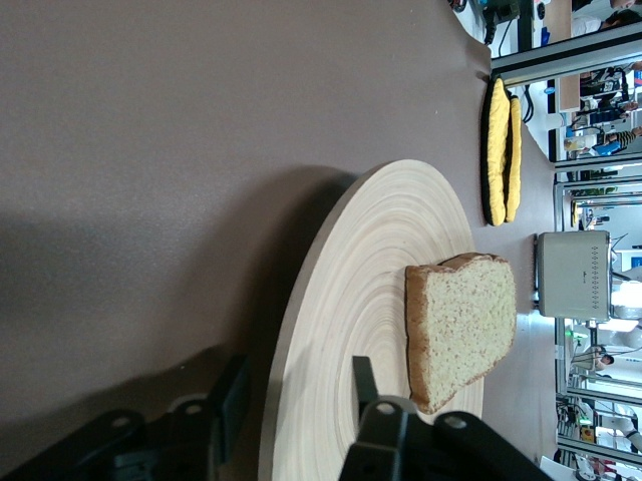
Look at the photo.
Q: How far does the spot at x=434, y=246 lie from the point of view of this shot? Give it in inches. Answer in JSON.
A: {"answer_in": 12.7}
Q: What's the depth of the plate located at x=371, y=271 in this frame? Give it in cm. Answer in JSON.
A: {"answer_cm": 25.3}
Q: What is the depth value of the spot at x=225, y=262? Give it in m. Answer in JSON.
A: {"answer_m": 0.182}
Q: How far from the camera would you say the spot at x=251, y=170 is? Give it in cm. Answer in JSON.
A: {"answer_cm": 19.7}
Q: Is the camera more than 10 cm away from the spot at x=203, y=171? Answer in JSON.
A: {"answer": true}
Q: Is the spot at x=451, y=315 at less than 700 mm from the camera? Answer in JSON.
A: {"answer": true}
